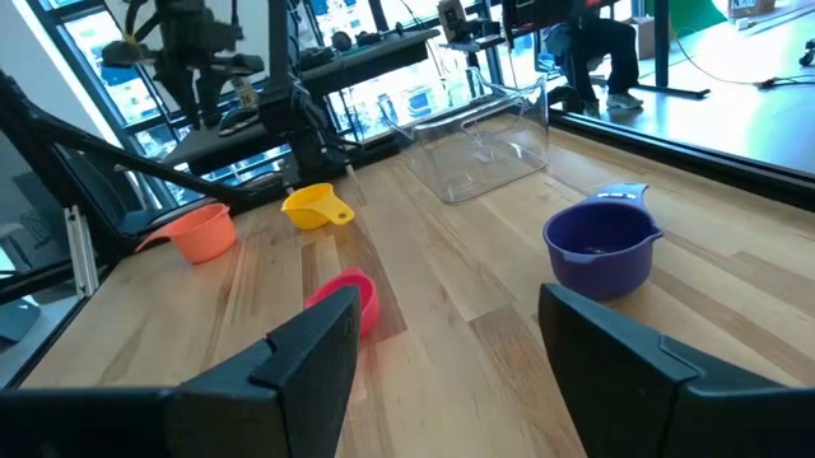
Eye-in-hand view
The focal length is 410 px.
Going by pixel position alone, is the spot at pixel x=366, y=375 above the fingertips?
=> No.
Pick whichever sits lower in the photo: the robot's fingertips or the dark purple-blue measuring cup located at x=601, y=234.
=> The robot's fingertips are lower in the photo.
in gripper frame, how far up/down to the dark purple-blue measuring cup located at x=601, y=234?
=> Go 6.4cm down.
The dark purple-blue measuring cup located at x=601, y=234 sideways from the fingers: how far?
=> Something like 13.9cm right.
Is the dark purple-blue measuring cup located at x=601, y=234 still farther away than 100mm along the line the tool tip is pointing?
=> Yes
